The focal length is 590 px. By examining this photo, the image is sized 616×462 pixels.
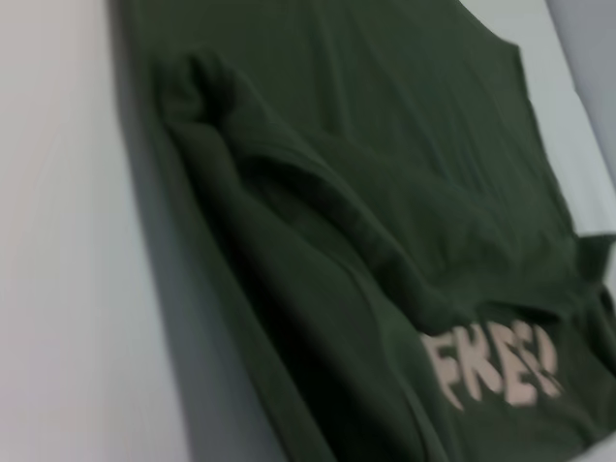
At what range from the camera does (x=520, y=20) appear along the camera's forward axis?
761 millimetres

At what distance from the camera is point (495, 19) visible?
664 mm

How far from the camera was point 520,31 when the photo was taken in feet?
2.43

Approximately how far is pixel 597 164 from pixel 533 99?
8.26 inches

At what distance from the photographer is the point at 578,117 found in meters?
0.83

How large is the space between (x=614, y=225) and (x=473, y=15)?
0.35m

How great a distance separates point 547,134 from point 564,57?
1.001ft

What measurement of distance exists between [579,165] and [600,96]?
214mm

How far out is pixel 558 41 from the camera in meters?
0.92

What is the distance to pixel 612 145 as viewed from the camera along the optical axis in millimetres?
876

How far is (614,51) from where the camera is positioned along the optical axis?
880 millimetres

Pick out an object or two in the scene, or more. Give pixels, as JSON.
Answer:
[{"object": "shirt", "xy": [365, 191]}]

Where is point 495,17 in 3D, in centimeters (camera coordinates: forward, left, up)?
(66.7, -20.8, 23.7)

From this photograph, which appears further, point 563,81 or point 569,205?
point 563,81

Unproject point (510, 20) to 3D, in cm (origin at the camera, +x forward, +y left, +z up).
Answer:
(71.8, -24.3, 25.2)

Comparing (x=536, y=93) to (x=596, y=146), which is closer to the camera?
(x=536, y=93)

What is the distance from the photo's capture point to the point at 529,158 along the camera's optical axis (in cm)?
57.9
